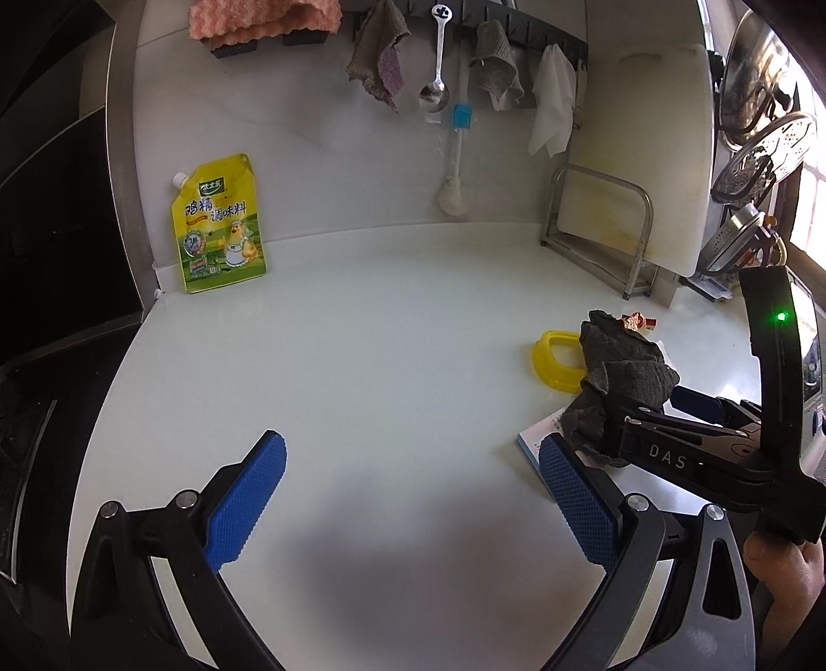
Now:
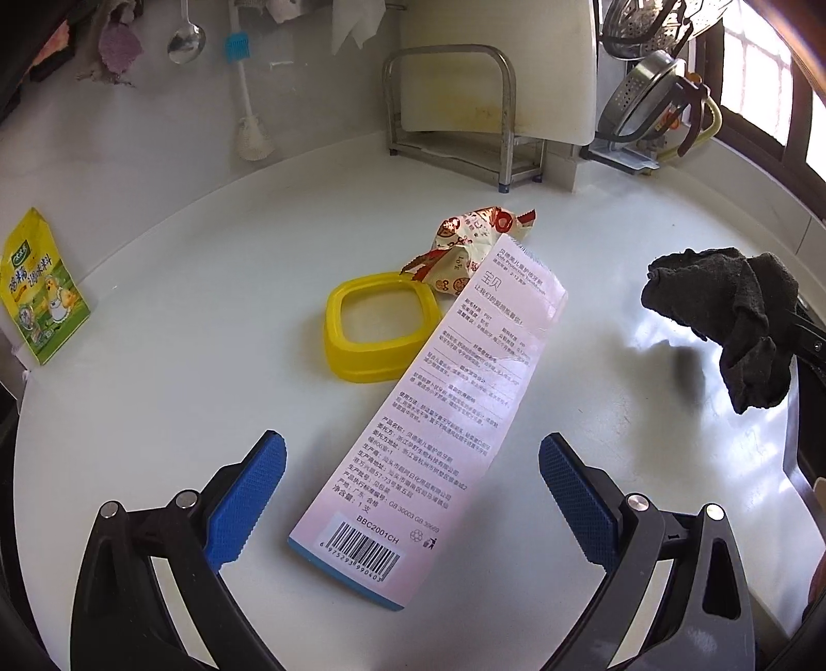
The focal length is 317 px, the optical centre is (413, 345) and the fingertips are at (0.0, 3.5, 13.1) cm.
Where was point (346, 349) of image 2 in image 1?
[560, 367]
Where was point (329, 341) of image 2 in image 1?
[546, 360]
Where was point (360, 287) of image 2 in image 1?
[558, 336]
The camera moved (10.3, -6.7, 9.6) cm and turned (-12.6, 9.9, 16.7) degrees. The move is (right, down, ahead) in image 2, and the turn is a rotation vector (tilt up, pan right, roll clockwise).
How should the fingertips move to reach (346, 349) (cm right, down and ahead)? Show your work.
In image 1: (560, 367)
Lens distortion: too large to triangulate
Depth by eye: about 15.6 cm
Right of the camera = (x - centre x) * depth / focal length = (346 - 413) * 15.6 / 317 = -3.3 cm
Down from the camera = (y - centre y) * depth / focal length = (349 - 345) * 15.6 / 317 = 0.2 cm
Offset = (right, down, depth) - fingertips = (-3.3, 0.2, 15.6) - (0.0, 3.5, 13.1) = (-3.3, -3.3, 2.5) cm
Between the fingers? no
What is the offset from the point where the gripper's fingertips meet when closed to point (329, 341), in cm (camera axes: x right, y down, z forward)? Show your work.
In image 1: (546, 360)
Lens distortion: too large to triangulate
Depth by eye: about 16.0 cm
Right of the camera = (x - centre x) * depth / focal length = (329 - 413) * 16.0 / 317 = -4.2 cm
Down from the camera = (y - centre y) * depth / focal length = (341 - 345) * 16.0 / 317 = -0.2 cm
Offset = (right, down, depth) - fingertips = (-4.2, -0.2, 16.0) - (0.0, 3.5, 13.1) = (-4.2, -3.7, 2.9) cm
Between the fingers? no
